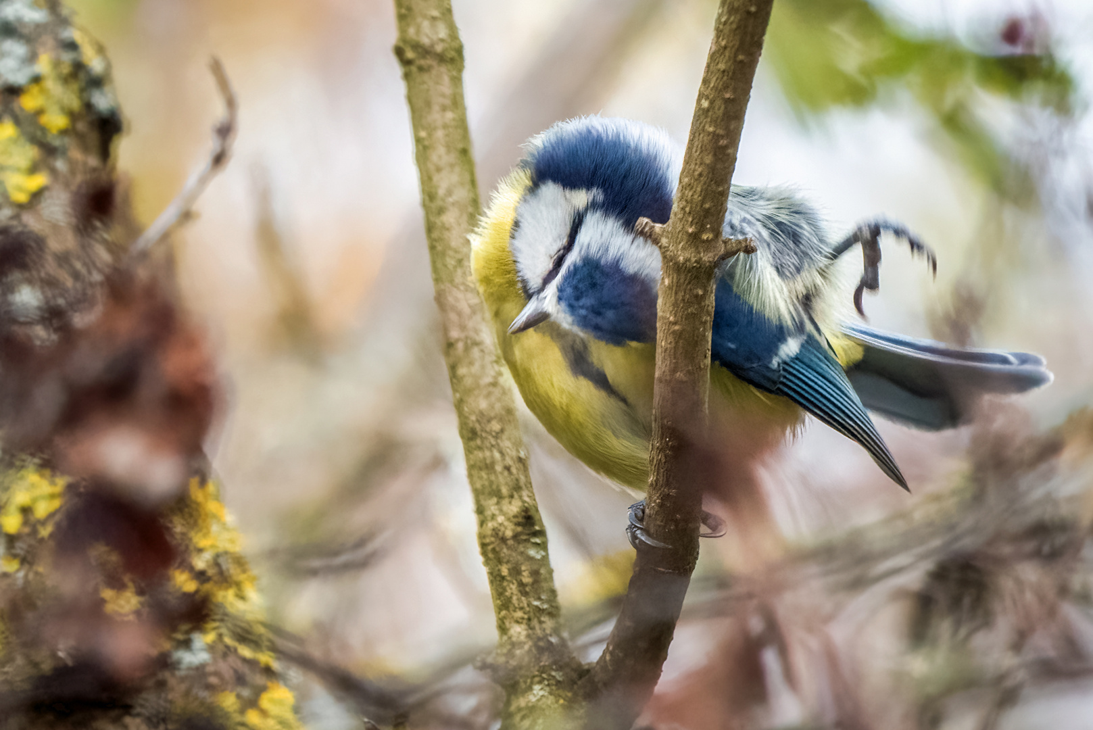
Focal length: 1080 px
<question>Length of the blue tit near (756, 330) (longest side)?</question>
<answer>I'd say 10.7 centimeters.</answer>
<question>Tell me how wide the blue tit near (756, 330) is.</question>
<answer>Somewhere near 5.8 centimeters.</answer>
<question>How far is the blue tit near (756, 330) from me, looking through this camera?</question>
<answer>Maybe 19.0 centimeters.</answer>
